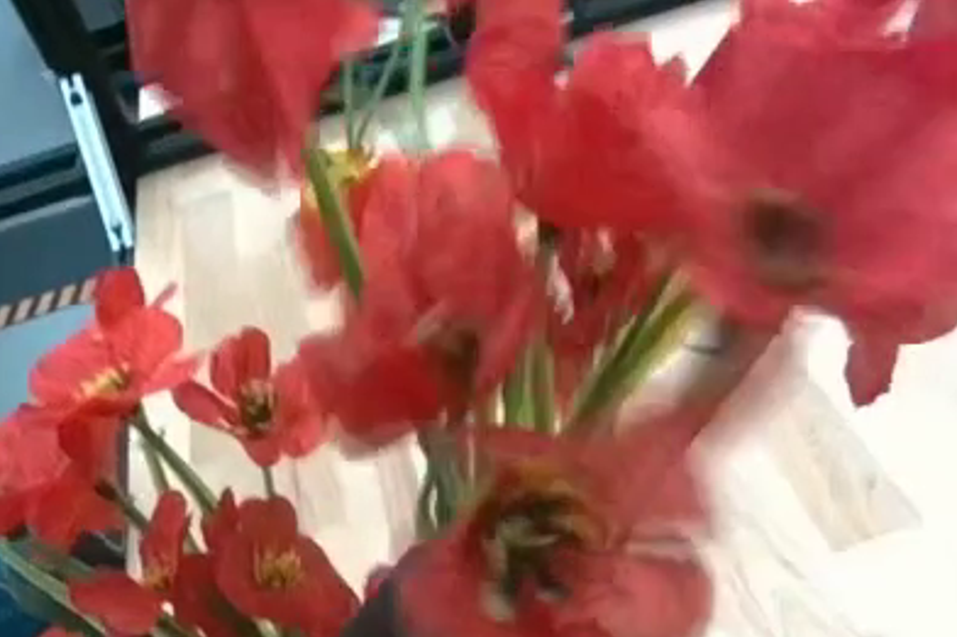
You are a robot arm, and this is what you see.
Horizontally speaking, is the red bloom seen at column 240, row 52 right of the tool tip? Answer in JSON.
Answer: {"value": false}
